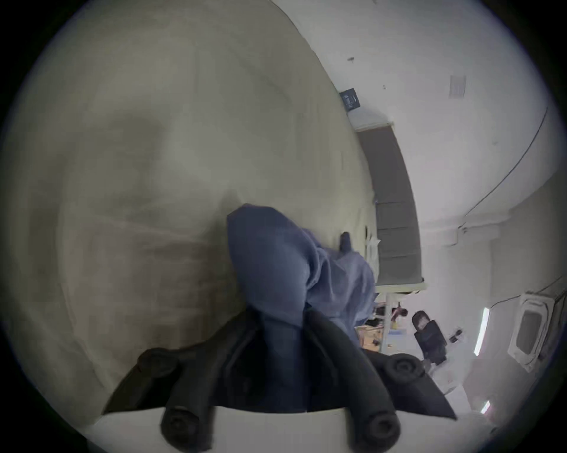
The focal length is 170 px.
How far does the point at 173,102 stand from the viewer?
55 mm

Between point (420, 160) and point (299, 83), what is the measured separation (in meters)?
1.936

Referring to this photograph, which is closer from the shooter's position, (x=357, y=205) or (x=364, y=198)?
(x=357, y=205)

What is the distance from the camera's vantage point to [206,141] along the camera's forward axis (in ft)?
0.244

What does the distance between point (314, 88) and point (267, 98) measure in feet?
0.823

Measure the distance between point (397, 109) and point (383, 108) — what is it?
0.120 m

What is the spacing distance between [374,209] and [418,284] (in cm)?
51.7

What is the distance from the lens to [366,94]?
814 mm

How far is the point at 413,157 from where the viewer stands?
4.377 feet

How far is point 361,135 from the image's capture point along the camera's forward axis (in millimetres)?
1057

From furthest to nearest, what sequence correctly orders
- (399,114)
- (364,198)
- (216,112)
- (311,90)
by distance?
(399,114) → (364,198) → (311,90) → (216,112)

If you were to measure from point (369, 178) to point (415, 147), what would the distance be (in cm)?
95.1

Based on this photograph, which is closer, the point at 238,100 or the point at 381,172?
the point at 238,100

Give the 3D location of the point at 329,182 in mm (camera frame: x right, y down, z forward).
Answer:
(75, -74, 263)

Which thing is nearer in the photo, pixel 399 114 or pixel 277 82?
pixel 277 82

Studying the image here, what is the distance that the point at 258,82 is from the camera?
11.2 centimetres

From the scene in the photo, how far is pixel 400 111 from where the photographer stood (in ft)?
2.855

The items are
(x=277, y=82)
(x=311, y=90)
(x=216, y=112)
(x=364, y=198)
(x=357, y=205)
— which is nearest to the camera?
(x=216, y=112)

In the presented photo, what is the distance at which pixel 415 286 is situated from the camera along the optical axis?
71.2 centimetres

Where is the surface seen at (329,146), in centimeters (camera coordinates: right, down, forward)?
(8.7, -15.6, 29.0)

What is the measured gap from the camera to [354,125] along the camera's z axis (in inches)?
43.27

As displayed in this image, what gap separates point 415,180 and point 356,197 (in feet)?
6.591

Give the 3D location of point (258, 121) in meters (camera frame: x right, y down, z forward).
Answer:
(-0.020, -0.083, 0.114)
